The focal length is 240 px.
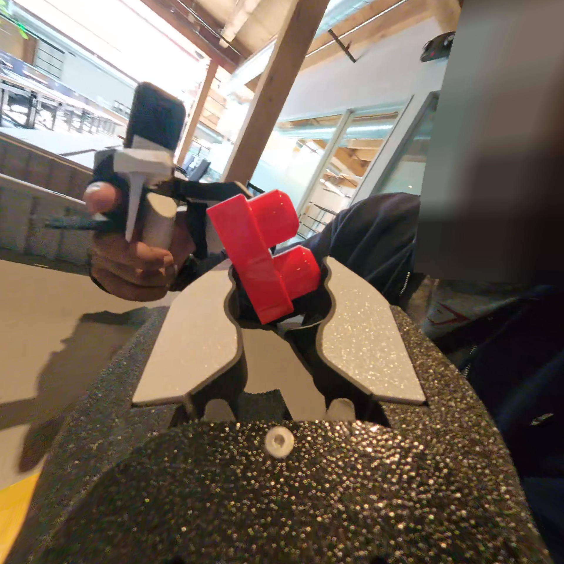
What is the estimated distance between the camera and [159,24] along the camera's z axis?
4343 millimetres

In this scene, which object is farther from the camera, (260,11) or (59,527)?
(260,11)

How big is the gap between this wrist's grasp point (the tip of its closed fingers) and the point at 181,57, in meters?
6.718

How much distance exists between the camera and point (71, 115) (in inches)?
161.89

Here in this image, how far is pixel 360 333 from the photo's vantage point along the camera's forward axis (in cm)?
8.0

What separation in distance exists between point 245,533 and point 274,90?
6.621 feet

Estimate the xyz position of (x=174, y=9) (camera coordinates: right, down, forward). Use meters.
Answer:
(-1.891, -4.774, 4.146)

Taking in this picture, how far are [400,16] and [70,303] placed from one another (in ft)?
12.900

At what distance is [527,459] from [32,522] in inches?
14.46

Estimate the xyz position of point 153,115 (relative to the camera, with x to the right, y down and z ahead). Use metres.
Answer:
(-0.124, -0.160, 0.228)

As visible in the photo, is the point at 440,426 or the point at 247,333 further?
the point at 247,333

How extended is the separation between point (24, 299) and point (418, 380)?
0.384 meters

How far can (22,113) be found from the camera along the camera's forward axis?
10.751 ft

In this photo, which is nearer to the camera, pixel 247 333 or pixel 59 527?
pixel 59 527

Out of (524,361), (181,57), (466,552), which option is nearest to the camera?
(466,552)

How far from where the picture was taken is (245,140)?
5.388 feet

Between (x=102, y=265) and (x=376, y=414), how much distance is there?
9.19 inches

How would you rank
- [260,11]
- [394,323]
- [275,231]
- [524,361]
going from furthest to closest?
[260,11]
[524,361]
[275,231]
[394,323]

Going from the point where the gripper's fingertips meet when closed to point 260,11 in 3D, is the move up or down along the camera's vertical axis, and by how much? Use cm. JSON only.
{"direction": "up", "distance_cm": 406.3}

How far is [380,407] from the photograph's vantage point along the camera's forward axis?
60mm

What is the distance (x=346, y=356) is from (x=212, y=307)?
5.1cm

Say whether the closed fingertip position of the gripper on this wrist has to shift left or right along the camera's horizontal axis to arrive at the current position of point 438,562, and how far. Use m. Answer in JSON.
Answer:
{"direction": "right", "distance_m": 0.024}

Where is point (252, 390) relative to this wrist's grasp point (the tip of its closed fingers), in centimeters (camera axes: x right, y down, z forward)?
(-3.8, 15.4, 16.7)

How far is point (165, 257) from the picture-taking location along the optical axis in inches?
8.73

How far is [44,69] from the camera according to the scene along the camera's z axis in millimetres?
4238

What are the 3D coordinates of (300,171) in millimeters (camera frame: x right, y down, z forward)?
(318, -1876, 4036)

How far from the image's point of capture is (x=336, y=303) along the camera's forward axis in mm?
93
